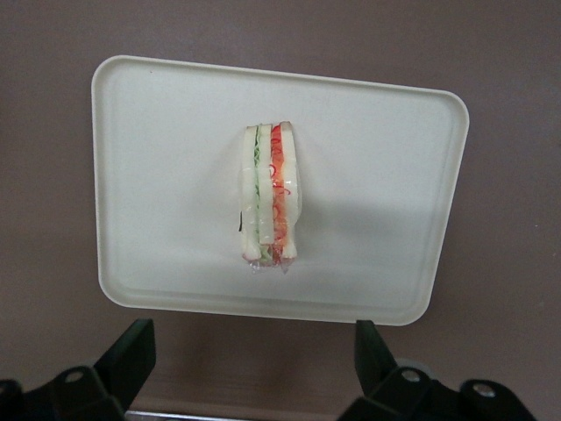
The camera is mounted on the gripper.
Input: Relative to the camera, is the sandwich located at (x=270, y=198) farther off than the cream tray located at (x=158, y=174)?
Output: no
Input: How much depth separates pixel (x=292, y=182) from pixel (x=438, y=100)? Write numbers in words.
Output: five centimetres
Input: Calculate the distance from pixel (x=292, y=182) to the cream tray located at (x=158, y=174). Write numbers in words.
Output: fifteen centimetres
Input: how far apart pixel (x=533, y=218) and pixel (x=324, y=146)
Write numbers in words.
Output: twenty-five centimetres
